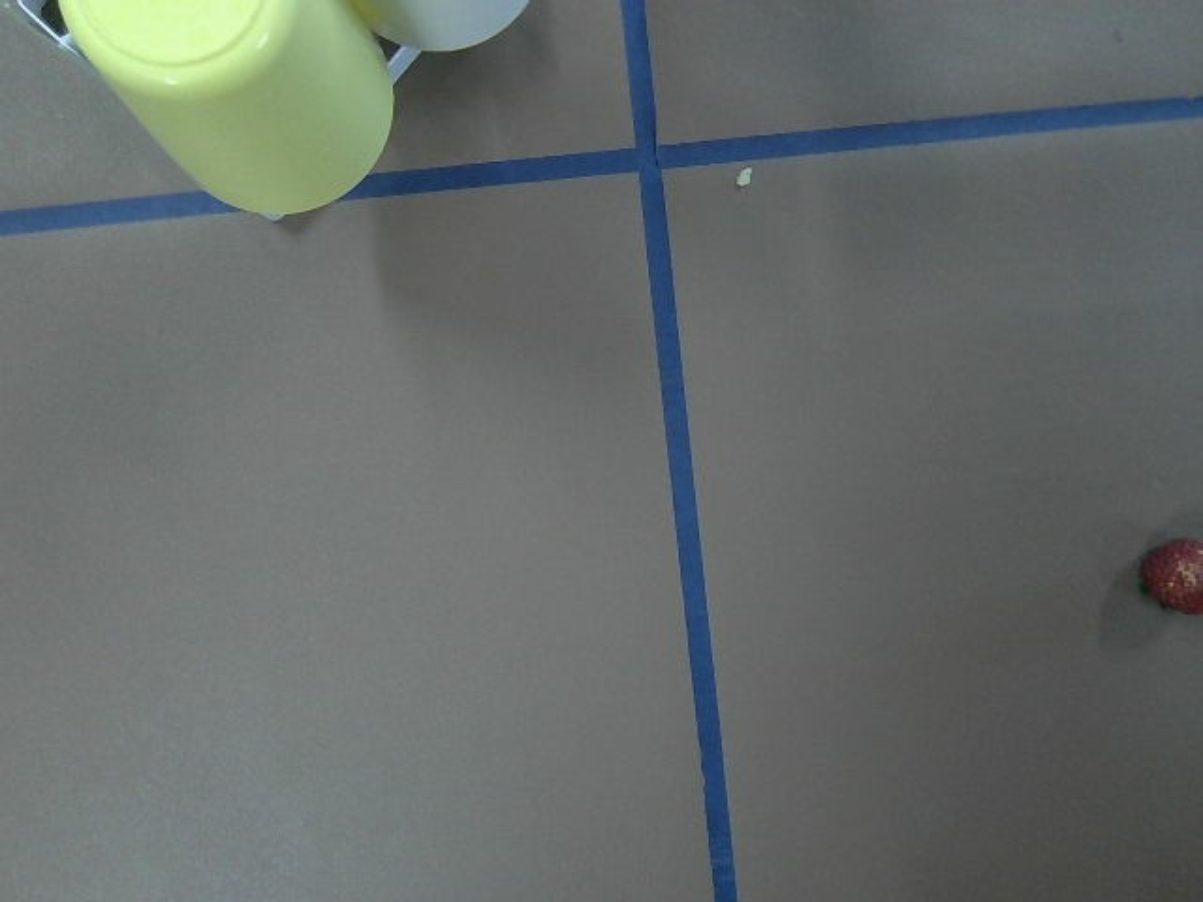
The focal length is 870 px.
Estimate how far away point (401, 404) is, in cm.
36.6
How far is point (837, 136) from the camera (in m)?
0.368
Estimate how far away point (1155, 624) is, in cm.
38.1
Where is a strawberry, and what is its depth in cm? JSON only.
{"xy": [1171, 568], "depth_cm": 35.9}
